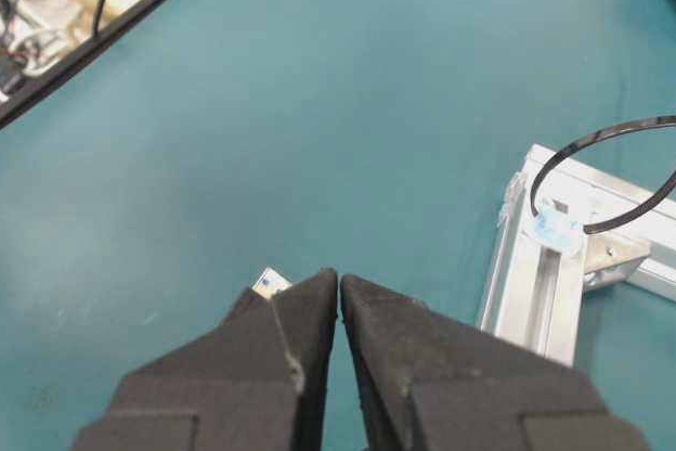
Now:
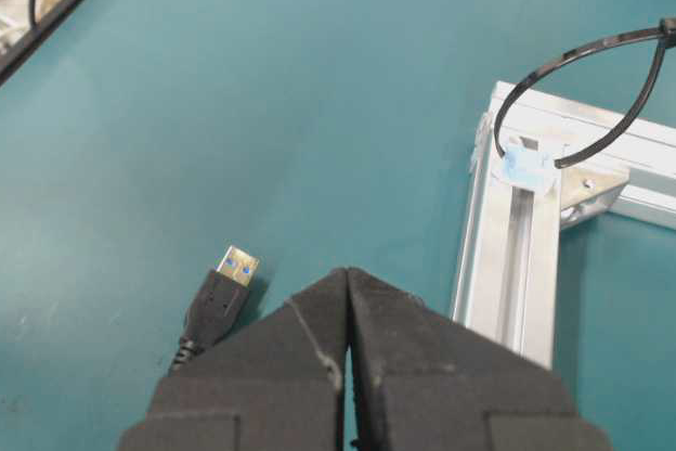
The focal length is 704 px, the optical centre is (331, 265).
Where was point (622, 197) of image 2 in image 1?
[641, 269]
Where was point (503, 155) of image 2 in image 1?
[536, 215]
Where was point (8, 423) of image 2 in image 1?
[36, 409]
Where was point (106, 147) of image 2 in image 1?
[156, 159]
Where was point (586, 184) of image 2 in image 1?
[609, 252]
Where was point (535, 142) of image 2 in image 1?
[566, 206]
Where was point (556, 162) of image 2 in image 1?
[584, 227]
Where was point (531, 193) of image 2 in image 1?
[557, 254]
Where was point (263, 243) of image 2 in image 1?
[296, 268]
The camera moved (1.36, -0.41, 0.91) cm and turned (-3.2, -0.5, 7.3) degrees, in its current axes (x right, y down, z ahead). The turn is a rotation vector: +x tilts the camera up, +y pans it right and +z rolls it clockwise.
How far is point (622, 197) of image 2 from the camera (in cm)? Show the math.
In image 1: (641, 269)
Lens distortion: small
With the camera's turn undone = (641, 269) rotated by (3.2, 0.5, -7.3) degrees = (645, 190)
Parallax in x = 645 - 622 = 23 px
Pixels from centre = 645 - 331 = 314 px
Depth = (focal length * move right - pixels from centre * move ahead) / parallax = (704 * 1.36 - 314 * 0.91) / 23 = (957.44 - 285.74) / 23 = 671.7 / 23 = 29.2 cm
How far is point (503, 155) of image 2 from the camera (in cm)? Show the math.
In image 1: (536, 215)
Lens distortion: small
With the camera's turn undone = (536, 215) rotated by (3.2, 0.5, -7.3) degrees = (533, 149)
Parallax in x = 533 - 503 = 30 px
Pixels from centre = 533 - 331 = 202 px
Depth = (focal length * move right - pixels from centre * move ahead) / parallax = (704 * 1.36 - 202 * 0.91) / 30 = (957.44 - 183.82) / 30 = 773.62 / 30 = 25.8 cm
